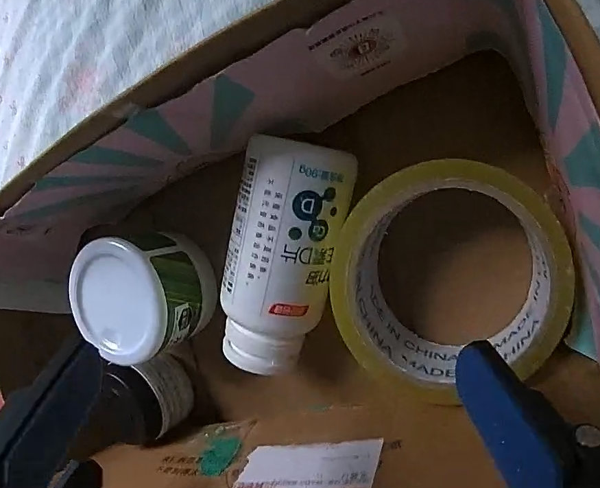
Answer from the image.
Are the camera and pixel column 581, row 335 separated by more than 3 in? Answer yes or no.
Yes
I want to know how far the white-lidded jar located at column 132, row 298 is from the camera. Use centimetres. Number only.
19.5
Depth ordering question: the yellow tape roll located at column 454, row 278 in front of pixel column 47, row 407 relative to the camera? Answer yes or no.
No
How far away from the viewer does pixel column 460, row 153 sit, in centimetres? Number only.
17.2
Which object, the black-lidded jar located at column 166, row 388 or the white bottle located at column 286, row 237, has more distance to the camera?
black-lidded jar
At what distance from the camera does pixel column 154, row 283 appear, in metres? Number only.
0.190
